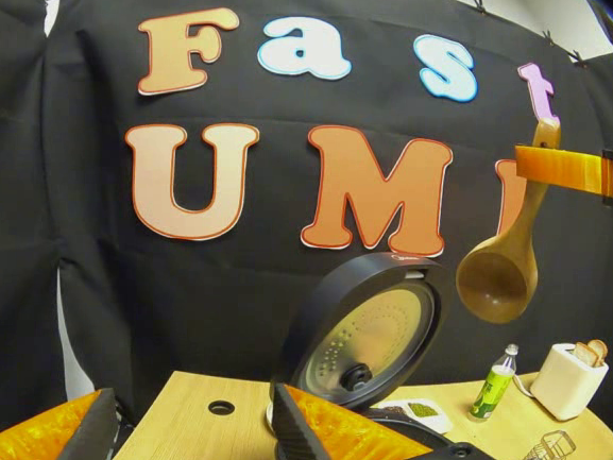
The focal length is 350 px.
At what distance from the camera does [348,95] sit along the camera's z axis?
0.80 metres

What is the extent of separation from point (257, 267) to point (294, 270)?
0.296 feet

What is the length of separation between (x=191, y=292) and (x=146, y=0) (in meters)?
1.02

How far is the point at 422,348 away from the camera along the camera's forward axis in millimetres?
435

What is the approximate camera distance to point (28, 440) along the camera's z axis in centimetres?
6.2

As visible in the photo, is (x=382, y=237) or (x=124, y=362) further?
(x=124, y=362)

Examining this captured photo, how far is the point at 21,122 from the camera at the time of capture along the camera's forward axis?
0.63 meters

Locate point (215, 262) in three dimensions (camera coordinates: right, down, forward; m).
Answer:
(-0.223, 0.092, 0.809)

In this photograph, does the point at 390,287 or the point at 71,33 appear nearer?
the point at 390,287

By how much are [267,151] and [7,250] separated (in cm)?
68.5

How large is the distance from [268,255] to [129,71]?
2.220 feet

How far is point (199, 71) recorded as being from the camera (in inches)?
30.05

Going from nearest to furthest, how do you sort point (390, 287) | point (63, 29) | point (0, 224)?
1. point (390, 287)
2. point (0, 224)
3. point (63, 29)

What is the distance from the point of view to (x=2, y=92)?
53.6 centimetres

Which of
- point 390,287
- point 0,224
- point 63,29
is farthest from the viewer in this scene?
point 63,29

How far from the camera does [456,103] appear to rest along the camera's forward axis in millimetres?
818

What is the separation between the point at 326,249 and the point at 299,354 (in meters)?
0.50

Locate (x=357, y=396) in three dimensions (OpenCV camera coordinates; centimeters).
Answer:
(8.4, 23.7, 39.4)

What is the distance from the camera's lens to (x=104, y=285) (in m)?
0.86

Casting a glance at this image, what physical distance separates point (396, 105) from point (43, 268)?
41.72 inches

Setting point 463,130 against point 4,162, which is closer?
point 4,162

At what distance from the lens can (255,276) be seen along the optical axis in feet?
2.66

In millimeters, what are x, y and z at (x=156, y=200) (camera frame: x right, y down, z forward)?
(-367, -88, 781)
